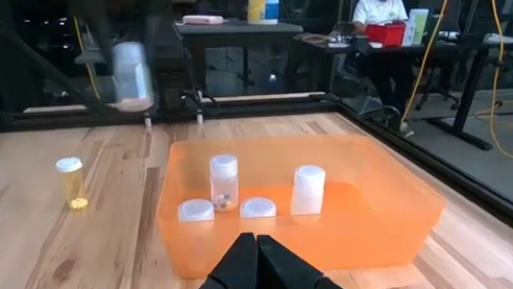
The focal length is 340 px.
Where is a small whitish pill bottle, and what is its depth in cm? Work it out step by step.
Position in the image: (223, 162)
Endpoints: (224, 154), (224, 211)
Apparent span = 211 - 154 = 57 px
Real span ≈ 6.9 cm
Distance = focal length × real span / apparent span = 340 × 6.9 / 57 = 41.2 cm
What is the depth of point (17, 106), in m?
0.733
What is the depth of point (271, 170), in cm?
45.2
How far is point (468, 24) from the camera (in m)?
2.962
